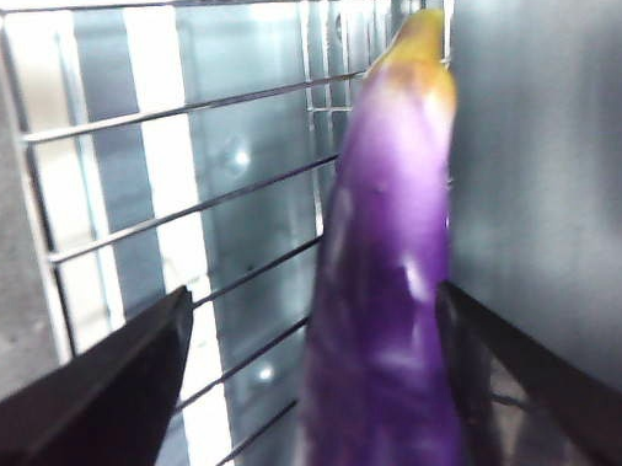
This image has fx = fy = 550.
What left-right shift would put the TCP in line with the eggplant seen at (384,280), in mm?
Right by 15 millimetres.
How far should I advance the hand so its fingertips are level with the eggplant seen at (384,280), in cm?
0.5 centimetres.
